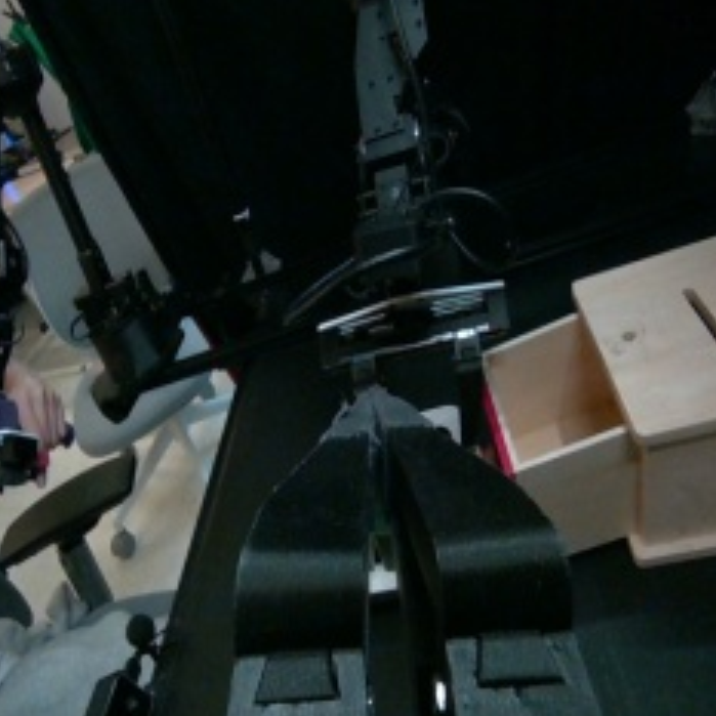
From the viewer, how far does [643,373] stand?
344 millimetres

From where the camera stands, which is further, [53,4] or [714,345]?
[53,4]

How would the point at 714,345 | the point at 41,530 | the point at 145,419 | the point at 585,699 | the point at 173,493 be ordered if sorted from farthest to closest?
the point at 173,493
the point at 145,419
the point at 41,530
the point at 714,345
the point at 585,699

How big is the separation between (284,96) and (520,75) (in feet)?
1.05

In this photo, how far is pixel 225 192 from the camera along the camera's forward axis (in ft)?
2.41

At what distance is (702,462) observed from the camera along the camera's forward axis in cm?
32.7

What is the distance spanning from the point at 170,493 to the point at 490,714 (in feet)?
5.83

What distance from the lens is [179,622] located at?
1.625 feet

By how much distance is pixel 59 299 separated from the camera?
1.25m

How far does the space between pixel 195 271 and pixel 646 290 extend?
659mm

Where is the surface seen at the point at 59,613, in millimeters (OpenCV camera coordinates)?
(-497, 318, 791)

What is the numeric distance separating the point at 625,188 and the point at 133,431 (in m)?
1.12

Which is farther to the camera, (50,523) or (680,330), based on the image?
(50,523)

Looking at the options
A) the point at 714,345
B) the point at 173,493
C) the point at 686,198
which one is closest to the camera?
the point at 714,345

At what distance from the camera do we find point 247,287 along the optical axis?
80.3 cm

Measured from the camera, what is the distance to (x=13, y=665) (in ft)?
2.09

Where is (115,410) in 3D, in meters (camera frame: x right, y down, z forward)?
(-0.374, 0.060, 0.735)

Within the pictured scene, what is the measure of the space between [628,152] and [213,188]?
60.4 cm

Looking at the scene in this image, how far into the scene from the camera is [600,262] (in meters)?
0.57

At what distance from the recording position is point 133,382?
0.72 meters

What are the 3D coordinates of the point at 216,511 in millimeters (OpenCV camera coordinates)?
(-171, 139, 580)

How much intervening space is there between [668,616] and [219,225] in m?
0.70

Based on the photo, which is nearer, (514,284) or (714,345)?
(714,345)
